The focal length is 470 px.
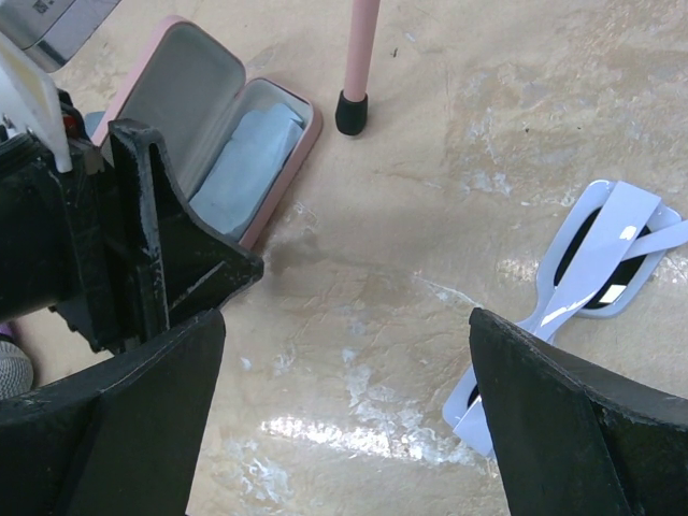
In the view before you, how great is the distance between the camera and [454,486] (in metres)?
0.243

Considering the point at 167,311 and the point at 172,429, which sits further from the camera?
the point at 167,311

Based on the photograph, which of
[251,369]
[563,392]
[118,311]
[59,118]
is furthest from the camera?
[251,369]

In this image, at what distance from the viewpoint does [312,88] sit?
0.323 m

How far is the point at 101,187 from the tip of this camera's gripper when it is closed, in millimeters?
107

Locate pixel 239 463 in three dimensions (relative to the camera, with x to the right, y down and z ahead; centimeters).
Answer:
(-6.9, 13.5, 30.4)

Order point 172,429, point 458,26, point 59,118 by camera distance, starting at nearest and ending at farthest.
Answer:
1. point 172,429
2. point 59,118
3. point 458,26

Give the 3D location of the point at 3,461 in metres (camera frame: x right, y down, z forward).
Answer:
(-0.042, 0.025, 0.056)

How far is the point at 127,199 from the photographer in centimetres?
17.5

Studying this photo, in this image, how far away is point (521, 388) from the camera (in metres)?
0.103

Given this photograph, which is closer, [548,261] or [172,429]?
[172,429]

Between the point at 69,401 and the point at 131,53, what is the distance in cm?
42.6

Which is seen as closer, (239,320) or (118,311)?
(118,311)

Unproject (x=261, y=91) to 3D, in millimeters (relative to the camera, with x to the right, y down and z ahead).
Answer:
(-58, -118, 333)

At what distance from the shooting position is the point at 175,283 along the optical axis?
0.209 metres

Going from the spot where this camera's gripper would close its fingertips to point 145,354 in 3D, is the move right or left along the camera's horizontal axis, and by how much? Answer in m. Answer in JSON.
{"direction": "left", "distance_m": 0.043}

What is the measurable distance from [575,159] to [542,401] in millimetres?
186

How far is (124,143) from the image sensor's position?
0.540 ft

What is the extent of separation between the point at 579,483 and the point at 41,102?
170mm

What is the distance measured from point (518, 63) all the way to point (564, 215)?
0.299 ft

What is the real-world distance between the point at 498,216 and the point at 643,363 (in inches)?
3.90

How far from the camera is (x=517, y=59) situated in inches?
10.29

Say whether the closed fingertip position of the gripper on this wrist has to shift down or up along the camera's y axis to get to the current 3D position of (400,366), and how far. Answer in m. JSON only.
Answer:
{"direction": "down", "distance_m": 0.033}

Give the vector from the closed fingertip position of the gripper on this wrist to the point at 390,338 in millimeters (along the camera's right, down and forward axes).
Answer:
(28, 18, 123)

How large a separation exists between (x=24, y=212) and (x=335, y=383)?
185 millimetres

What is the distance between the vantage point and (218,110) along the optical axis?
1.099 feet

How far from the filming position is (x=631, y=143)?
229mm
